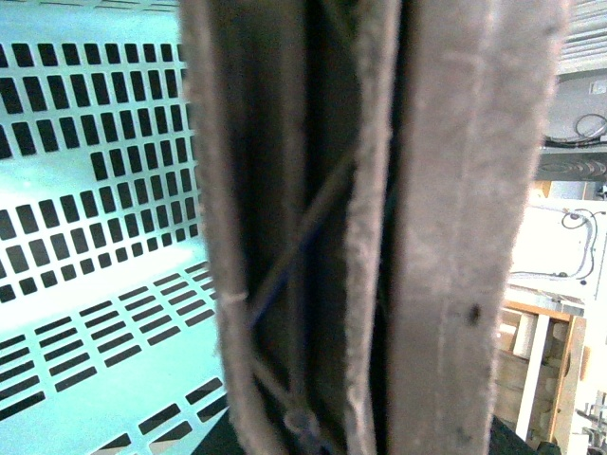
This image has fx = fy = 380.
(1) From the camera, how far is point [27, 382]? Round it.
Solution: About 23cm from the camera.
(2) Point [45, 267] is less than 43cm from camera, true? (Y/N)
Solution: Y
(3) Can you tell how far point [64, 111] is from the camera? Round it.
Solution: It's roughly 24cm from the lens.
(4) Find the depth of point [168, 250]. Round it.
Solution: Depth: 32cm.
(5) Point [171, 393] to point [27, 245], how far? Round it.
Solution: Estimated: 14cm.
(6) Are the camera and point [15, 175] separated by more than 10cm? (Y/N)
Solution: Y
